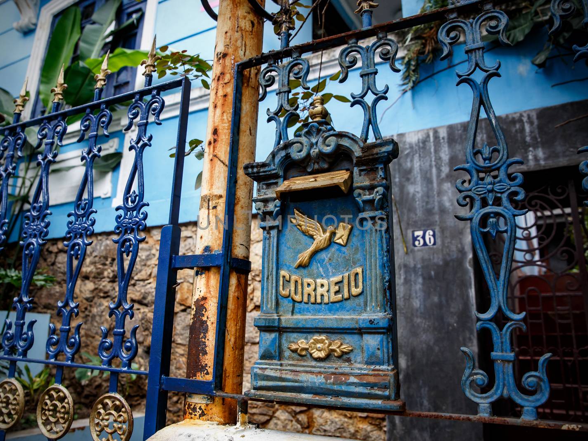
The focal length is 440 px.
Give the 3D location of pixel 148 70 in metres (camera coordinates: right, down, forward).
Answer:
(-0.75, -0.77, 2.23)

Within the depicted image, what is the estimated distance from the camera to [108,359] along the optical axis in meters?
1.92

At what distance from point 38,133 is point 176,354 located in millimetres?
2313

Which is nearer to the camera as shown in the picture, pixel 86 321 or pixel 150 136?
pixel 150 136

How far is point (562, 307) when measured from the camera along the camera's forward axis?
12.3ft

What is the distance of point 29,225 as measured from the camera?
2.39m

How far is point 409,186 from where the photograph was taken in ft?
11.4

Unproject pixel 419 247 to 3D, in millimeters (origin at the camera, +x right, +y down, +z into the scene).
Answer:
(951, 204, 3324)

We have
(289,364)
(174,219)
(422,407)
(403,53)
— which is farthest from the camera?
(403,53)

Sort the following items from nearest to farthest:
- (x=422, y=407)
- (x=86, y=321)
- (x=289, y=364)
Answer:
(x=289, y=364)
(x=422, y=407)
(x=86, y=321)

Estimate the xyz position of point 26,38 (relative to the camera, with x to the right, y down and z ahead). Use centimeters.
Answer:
(-368, -251, 597)

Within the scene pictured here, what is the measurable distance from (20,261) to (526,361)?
5.69 metres

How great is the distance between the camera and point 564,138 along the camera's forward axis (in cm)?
307

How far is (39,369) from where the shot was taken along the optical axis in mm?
4288

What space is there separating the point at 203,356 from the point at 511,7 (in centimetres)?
339

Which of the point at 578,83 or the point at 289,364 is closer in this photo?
the point at 289,364

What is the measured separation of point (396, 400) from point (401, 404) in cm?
2

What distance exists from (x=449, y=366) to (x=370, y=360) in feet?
5.90

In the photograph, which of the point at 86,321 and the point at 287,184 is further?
the point at 86,321

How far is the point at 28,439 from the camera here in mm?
3306

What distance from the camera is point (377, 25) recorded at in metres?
1.80

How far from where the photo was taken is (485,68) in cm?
159

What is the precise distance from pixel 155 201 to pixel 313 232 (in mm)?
3039
